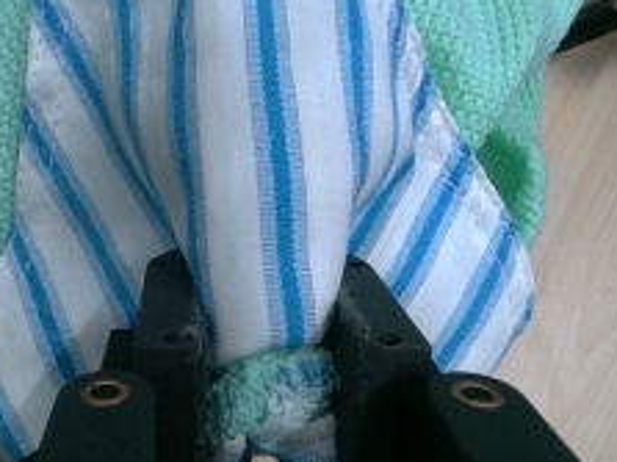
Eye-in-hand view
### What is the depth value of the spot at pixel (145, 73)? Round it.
approx. 9 cm

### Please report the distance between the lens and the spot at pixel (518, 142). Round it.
approx. 16 cm

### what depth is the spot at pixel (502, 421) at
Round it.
approx. 7 cm

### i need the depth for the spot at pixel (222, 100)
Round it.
approx. 8 cm

